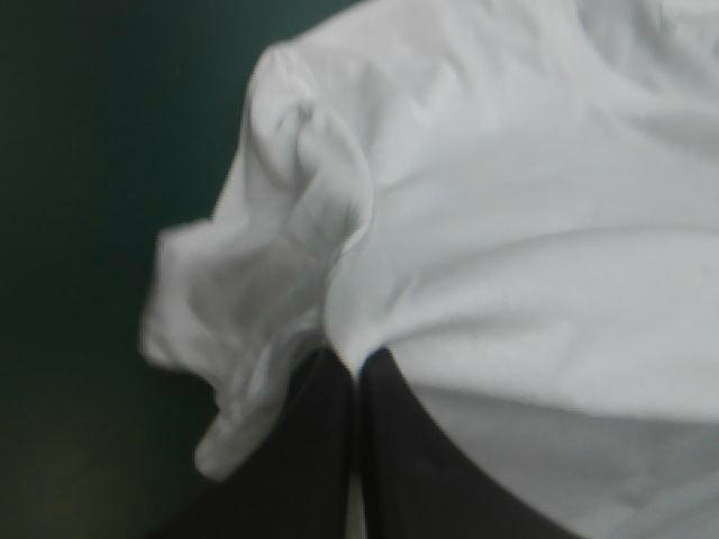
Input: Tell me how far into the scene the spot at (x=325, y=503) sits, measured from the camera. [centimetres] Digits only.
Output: 6.5
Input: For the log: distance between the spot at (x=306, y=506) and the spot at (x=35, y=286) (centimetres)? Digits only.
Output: 29.5
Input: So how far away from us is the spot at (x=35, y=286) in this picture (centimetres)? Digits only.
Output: 30.6
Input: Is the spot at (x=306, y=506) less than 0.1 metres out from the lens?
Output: yes
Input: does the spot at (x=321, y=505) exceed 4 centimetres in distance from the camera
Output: yes
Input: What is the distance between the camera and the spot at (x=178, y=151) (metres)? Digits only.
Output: 0.322
